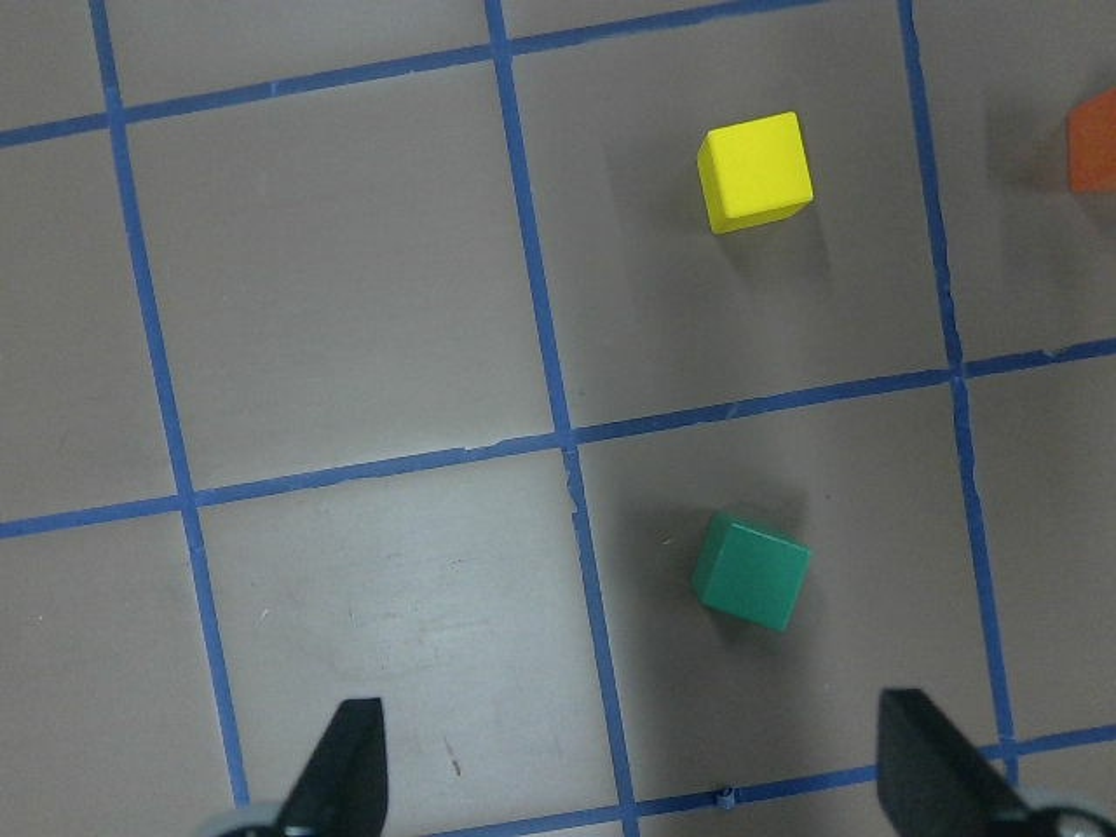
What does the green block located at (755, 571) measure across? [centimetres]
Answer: 6.1
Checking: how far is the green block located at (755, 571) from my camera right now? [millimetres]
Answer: 448
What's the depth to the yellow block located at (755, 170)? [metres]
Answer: 0.440
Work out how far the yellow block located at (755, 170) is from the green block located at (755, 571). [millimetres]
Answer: 220
